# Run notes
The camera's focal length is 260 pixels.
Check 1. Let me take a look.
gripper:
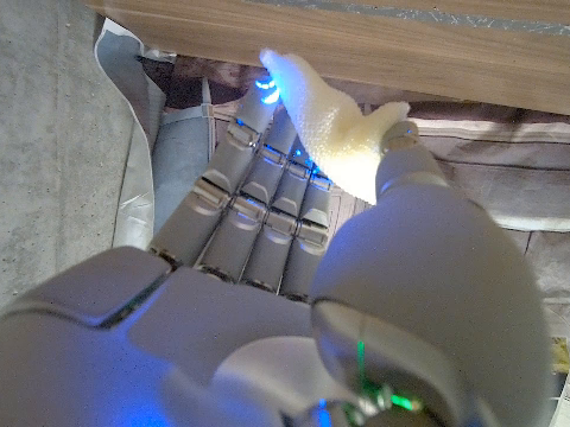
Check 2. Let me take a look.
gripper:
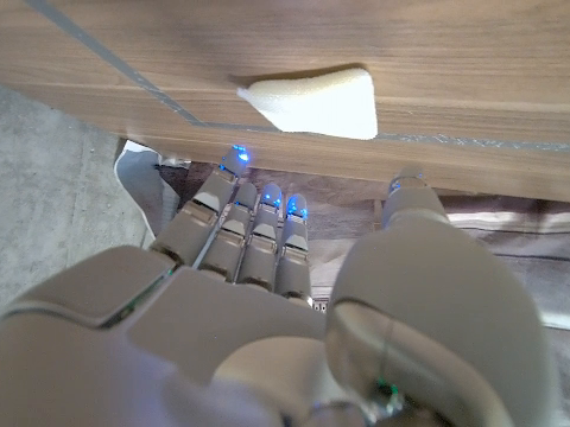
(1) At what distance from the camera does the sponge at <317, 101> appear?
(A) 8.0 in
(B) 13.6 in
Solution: A
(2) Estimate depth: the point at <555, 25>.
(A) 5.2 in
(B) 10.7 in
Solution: A
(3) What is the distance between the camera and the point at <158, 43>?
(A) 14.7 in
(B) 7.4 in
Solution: B
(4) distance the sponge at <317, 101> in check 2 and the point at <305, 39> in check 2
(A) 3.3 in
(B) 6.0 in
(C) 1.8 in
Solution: C
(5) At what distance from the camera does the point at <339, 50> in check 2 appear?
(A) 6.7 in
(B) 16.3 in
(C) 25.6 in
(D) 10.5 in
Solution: A
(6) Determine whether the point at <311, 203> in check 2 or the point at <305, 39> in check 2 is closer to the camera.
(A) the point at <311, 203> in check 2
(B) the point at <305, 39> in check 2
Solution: B
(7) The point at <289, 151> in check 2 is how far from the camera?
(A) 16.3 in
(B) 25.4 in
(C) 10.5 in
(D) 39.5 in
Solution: A
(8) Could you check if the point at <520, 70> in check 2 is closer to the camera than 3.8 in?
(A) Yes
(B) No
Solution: B
